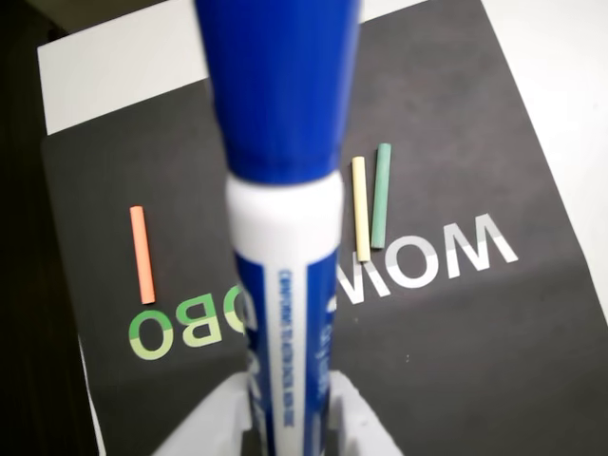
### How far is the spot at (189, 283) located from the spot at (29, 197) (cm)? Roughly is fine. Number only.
99

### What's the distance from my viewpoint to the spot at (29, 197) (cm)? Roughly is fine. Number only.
96

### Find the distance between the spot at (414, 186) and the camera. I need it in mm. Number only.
257

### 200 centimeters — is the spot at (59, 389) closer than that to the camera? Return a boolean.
true

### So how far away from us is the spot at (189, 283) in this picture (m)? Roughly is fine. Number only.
0.27

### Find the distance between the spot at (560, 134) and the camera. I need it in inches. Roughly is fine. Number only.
10

